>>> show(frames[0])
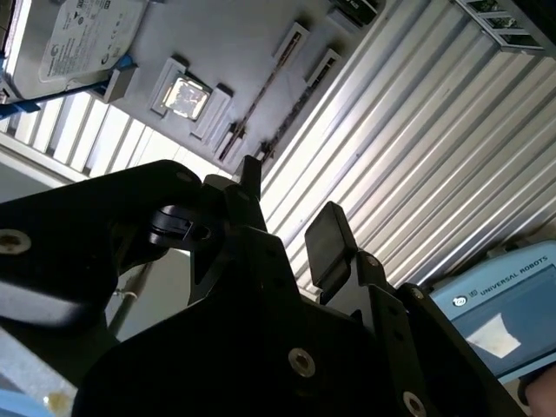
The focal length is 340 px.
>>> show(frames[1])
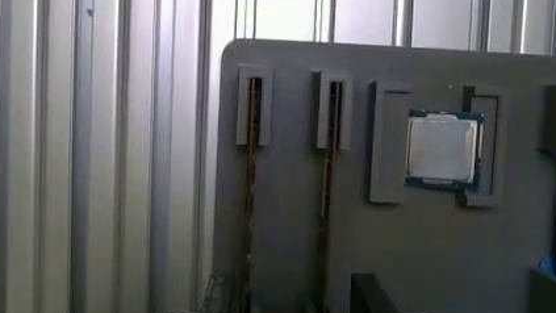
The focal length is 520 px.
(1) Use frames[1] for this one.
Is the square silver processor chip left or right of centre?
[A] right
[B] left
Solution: [A]
